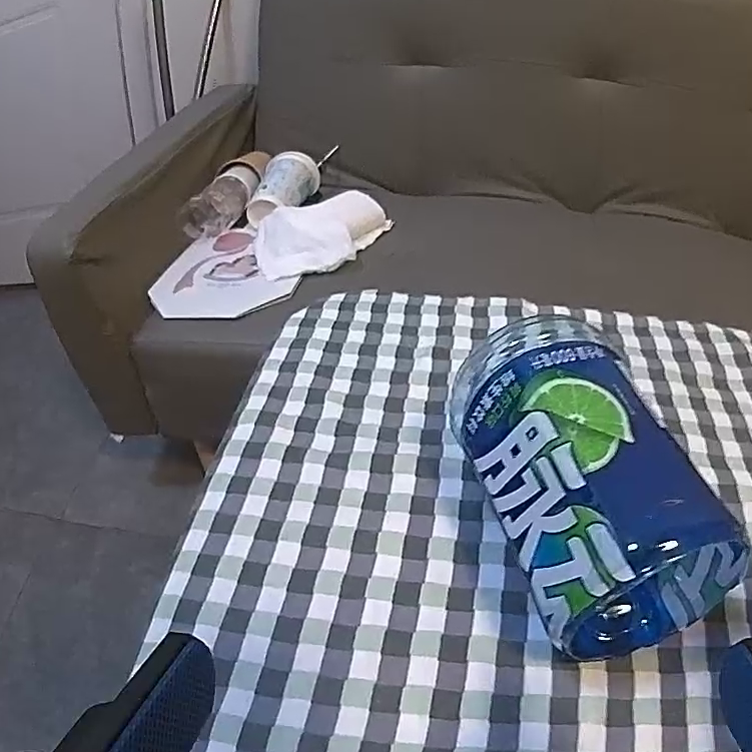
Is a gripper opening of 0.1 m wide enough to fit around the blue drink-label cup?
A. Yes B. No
A
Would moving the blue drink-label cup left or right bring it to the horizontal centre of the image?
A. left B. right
A
